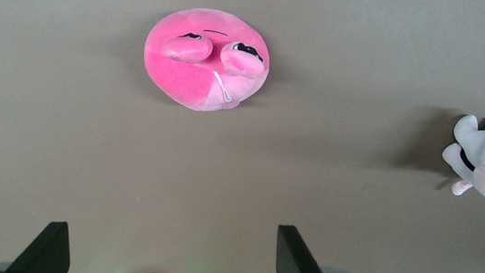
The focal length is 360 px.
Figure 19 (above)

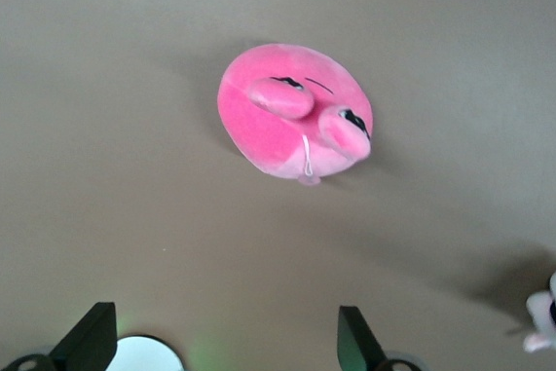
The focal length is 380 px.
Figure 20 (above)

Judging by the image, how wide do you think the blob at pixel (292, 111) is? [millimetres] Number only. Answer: 152
